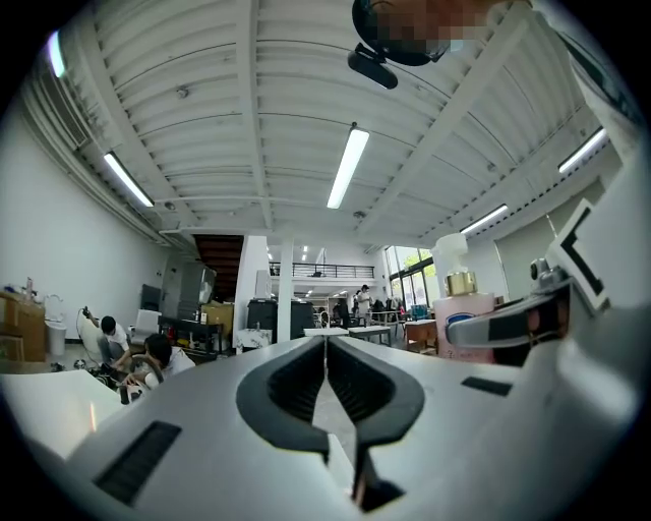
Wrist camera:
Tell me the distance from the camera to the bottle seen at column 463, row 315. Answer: Around 0.12 meters
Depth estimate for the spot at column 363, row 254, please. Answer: Around 5.39 meters
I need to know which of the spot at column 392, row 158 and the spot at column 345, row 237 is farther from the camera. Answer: The spot at column 345, row 237
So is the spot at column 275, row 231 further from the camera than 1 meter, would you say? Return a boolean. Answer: True
